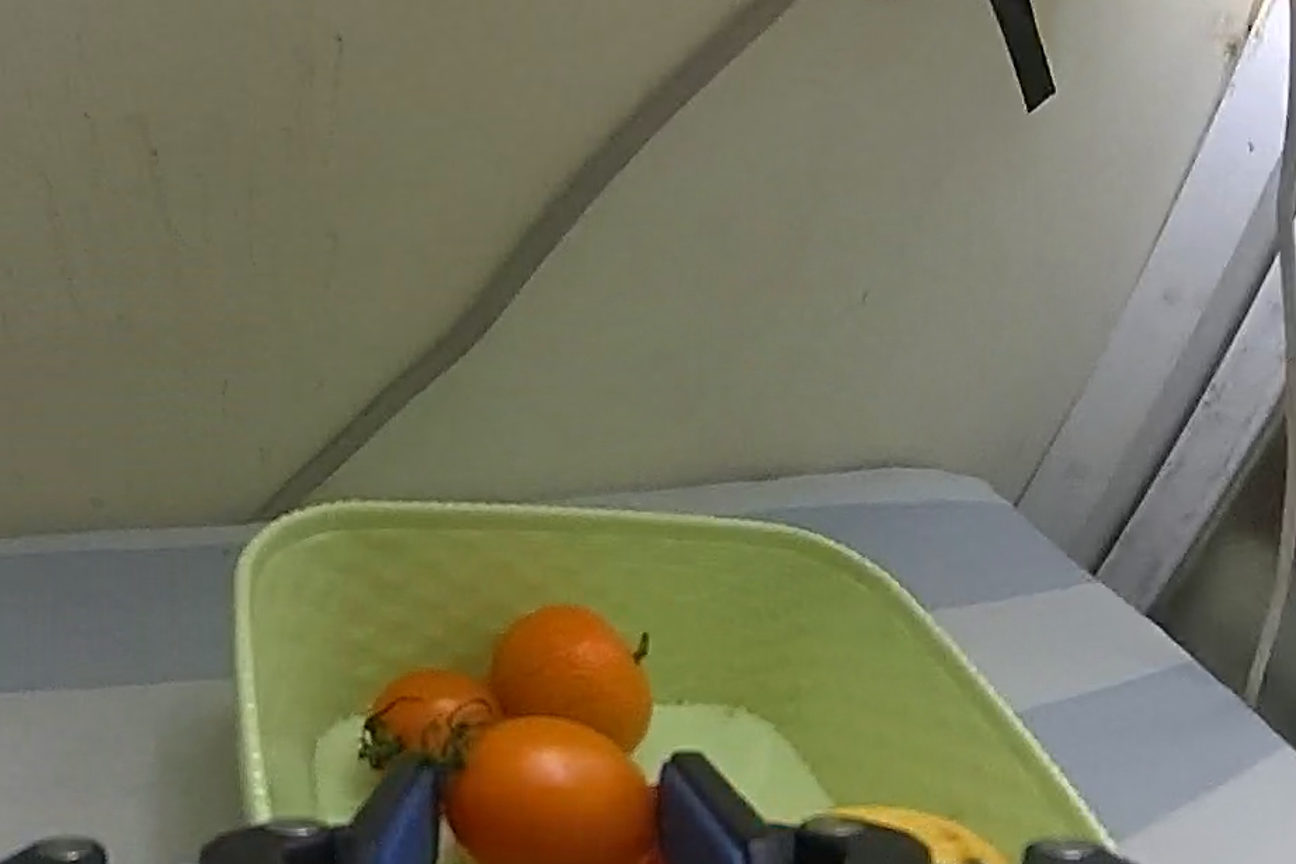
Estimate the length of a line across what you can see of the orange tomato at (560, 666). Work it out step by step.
True span: about 3.7 cm
Edges: (496, 648), (650, 691)
Apparent span = sqrt((650 - 496)^2 + (691 - 648)^2) = 160 px
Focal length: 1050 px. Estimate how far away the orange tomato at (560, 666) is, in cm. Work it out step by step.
Distance from the camera = focal length * true span / apparent span = 1050 * 3.7 / 160 = 24.3 cm
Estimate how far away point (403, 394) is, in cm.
32.8
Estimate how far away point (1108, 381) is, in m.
0.519
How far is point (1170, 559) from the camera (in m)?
0.536
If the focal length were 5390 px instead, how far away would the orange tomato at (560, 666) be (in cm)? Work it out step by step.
Distance from the camera = focal length * true span / apparent span = 5390 * 3.7 / 160 = 124.6 cm
